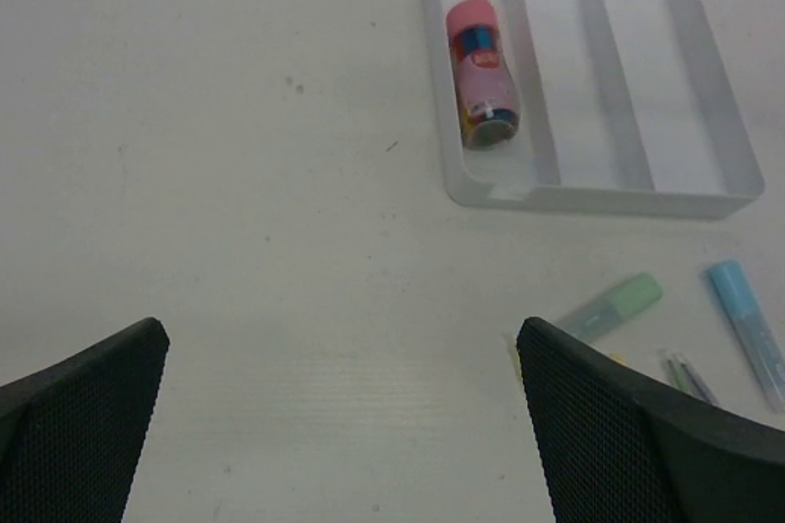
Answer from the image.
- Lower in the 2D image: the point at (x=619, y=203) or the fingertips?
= The fingertips
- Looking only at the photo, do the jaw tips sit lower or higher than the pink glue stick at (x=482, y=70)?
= Lower
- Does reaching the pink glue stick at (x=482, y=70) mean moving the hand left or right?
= right
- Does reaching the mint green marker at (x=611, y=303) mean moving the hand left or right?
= right
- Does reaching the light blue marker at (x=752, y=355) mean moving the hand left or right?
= right
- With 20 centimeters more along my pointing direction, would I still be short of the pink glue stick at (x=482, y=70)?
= Yep
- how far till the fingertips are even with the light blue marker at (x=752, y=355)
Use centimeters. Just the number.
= 16.2
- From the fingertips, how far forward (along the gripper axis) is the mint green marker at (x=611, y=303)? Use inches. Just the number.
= 7.2
